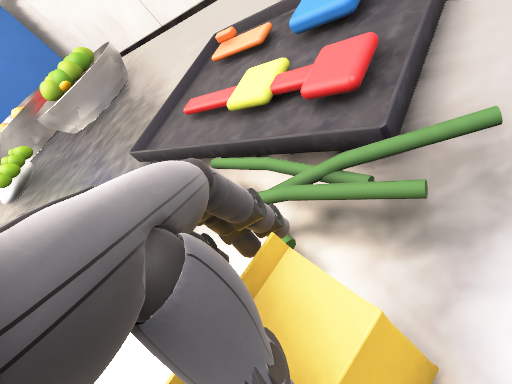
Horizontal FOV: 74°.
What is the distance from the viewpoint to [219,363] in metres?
0.088

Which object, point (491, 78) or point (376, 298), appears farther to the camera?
point (491, 78)

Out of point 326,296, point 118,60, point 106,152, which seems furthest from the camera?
point 118,60

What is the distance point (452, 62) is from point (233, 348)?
1.363 feet

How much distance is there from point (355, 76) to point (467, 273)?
263mm

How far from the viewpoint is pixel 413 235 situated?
0.953ft

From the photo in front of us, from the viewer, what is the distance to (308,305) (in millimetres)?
162

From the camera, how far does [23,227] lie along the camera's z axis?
0.070 meters

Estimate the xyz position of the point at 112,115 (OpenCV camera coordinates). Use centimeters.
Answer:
(-52.3, -27.9, 122.8)

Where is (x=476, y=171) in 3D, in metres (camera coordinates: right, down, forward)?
(0.190, -0.018, 0.290)

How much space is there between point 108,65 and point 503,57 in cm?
132.7

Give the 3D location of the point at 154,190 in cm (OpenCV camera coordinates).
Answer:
(-2.9, 0.0, 9.7)

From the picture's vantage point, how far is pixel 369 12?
0.545m

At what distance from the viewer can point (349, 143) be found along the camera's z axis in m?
0.382

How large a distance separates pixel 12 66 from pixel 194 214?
259.4cm

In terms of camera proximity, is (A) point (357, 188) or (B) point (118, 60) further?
(B) point (118, 60)

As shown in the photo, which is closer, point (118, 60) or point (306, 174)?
point (306, 174)

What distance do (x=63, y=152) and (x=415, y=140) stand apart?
141.2 cm

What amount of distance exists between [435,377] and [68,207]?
0.250 m

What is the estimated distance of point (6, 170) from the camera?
1.096 metres

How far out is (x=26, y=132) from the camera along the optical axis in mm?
1637

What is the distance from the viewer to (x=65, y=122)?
4.344ft

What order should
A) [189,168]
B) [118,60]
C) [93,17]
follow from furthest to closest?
[93,17] > [118,60] > [189,168]
